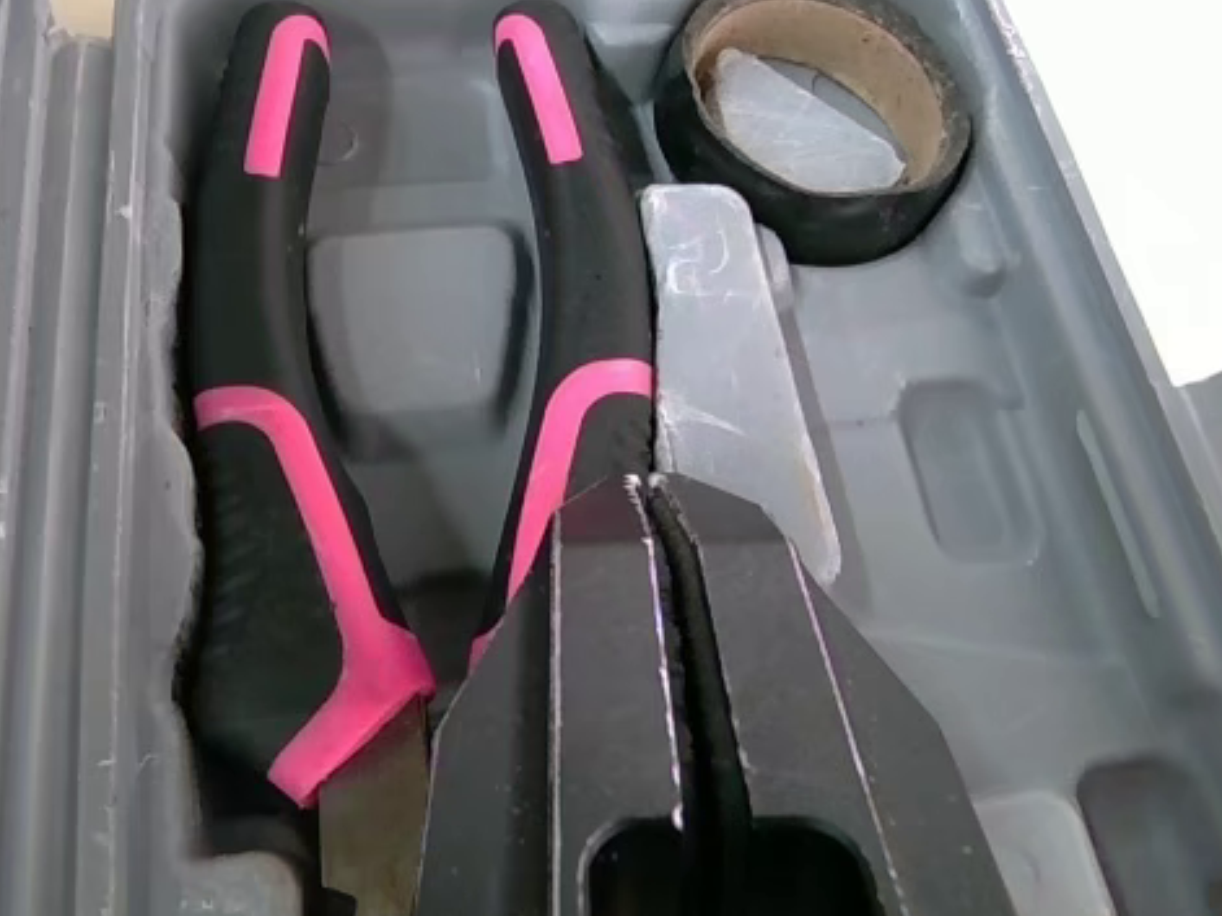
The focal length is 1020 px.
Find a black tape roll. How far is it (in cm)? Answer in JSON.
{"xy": [808, 22], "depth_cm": 13.1}
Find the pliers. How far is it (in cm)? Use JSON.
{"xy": [312, 683], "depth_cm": 8.6}
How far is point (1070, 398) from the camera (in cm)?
11.3
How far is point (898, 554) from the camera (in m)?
0.111
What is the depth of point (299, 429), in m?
0.098
